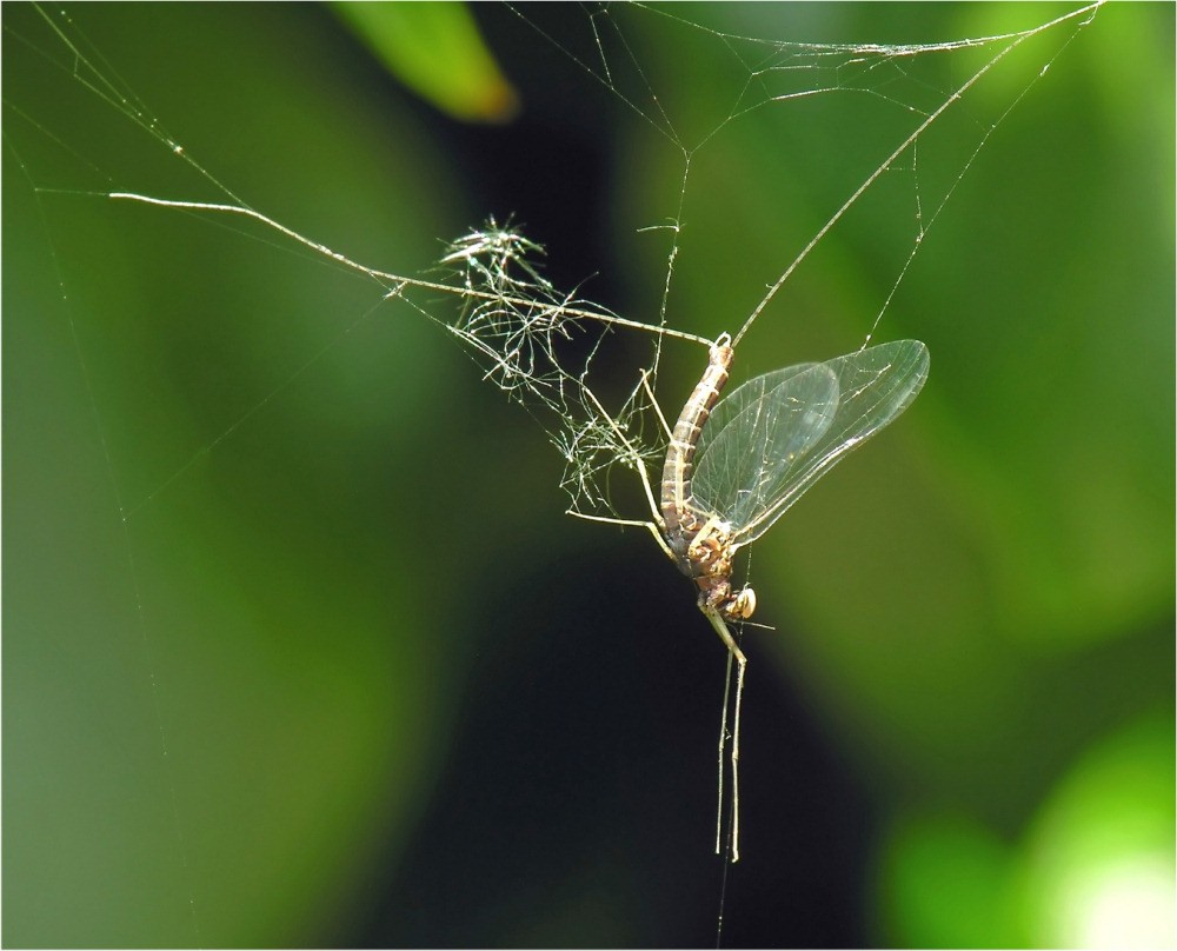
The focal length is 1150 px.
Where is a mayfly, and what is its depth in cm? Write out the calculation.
Pixel: (766, 476)
Endpoints: (717, 850), (812, 366)
Apparent span = √((812 − 717)² + (850 − 366)²) = 493 px
Real span ≈ 1.7 cm
Distance from the camera = focal length × real span ÷ apparent span = 1150 × 1.7 ÷ 493 = 4.0 cm
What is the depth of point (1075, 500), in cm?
3.8
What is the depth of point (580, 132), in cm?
3.9
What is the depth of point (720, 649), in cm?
4.1
